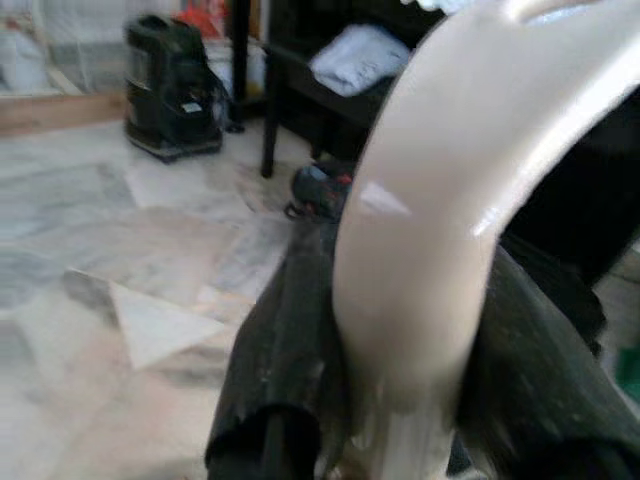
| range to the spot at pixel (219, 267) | 41.5 in |
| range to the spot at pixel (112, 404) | 30.8 in |
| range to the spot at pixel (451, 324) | 2.2 in |
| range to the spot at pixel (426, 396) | 2.5 in |
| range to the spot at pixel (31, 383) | 31.0 in |
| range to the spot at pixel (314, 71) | 40.1 in |
